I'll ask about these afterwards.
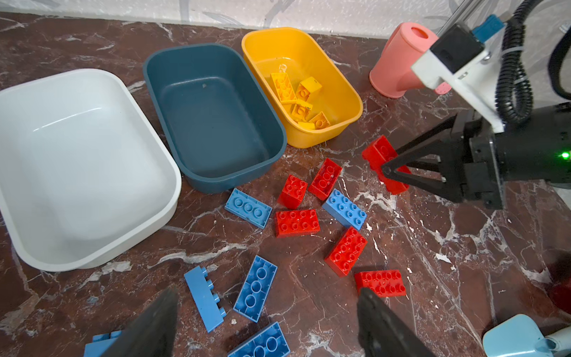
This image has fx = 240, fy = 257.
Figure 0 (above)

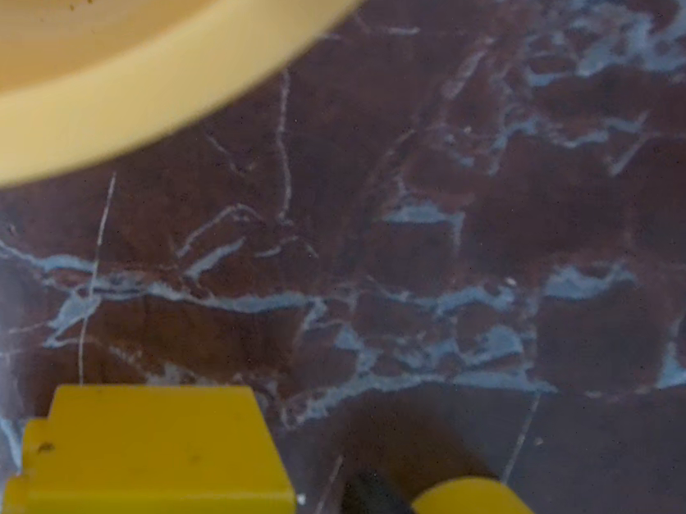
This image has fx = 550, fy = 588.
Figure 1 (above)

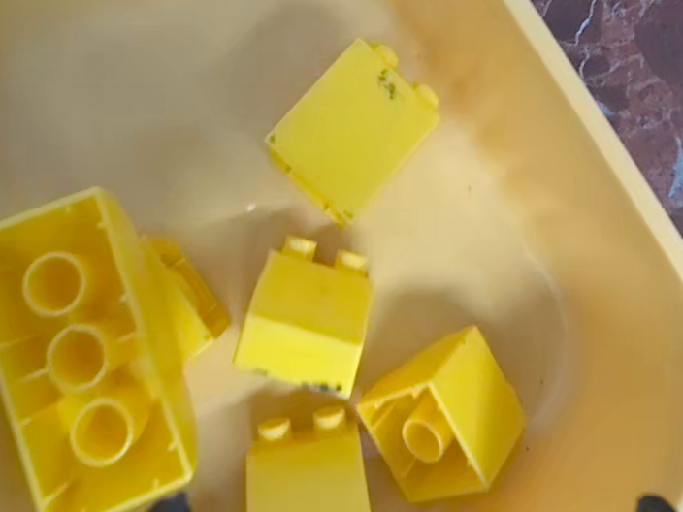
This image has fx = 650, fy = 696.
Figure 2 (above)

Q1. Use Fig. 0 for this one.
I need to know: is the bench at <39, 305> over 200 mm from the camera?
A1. yes

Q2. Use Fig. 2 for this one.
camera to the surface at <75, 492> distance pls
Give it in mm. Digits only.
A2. 156

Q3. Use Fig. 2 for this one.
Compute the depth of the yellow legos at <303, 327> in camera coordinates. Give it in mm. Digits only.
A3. 176

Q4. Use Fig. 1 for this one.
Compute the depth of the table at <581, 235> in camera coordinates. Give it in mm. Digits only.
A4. 132

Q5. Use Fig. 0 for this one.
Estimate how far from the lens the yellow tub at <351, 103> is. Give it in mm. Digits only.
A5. 454

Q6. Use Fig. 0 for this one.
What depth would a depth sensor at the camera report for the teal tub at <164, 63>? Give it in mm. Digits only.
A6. 374

